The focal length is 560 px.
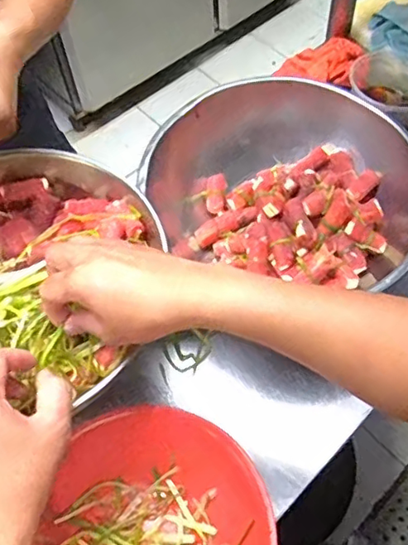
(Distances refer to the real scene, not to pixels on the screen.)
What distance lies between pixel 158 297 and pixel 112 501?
245 millimetres

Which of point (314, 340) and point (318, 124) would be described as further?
point (318, 124)

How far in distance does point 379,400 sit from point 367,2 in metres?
0.75

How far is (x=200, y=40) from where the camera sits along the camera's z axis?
2074 millimetres

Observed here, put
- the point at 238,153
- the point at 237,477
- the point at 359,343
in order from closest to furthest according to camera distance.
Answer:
1. the point at 359,343
2. the point at 237,477
3. the point at 238,153

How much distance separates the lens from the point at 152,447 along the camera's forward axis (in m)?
0.56

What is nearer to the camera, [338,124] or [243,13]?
[338,124]

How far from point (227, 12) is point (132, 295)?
1975 mm

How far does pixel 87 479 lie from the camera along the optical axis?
0.56m

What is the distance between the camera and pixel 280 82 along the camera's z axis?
69.6 centimetres

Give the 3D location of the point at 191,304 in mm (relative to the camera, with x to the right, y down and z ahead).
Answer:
(-8, 23, 413)

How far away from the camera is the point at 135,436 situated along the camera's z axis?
56.6 centimetres

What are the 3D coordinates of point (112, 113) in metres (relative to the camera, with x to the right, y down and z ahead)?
(-0.332, -0.587, 2.064)

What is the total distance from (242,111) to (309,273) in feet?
0.84

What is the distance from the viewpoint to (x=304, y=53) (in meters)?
0.87

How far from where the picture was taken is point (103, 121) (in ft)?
6.76

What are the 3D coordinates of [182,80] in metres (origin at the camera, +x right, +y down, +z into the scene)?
(-0.089, -0.802, 2.313)

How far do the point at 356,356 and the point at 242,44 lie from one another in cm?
222.0

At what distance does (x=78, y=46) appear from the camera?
1795mm

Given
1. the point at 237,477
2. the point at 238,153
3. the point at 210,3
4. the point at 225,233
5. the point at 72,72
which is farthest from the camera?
the point at 210,3

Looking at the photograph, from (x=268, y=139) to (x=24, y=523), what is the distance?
1.737ft

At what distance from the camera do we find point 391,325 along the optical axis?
38.1 centimetres
